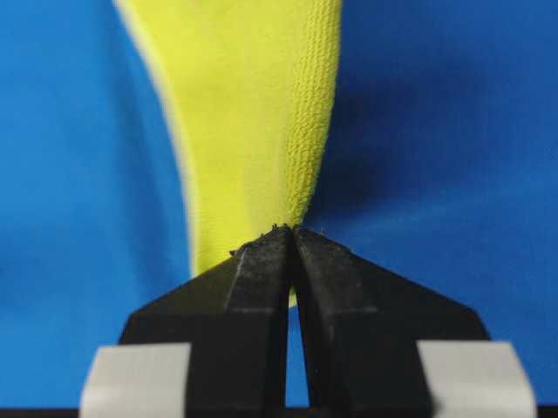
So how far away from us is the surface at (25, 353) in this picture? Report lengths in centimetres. The camera is 29.5 cm from the surface at (25, 353).
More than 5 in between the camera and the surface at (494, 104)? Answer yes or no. yes
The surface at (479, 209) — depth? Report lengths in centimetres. 28.1 cm.
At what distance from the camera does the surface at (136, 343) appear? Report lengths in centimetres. The camera is 7.8 cm from the surface at (136, 343).
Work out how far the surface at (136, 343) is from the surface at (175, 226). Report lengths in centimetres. approx 22.2 cm
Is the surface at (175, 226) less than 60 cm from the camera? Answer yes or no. yes
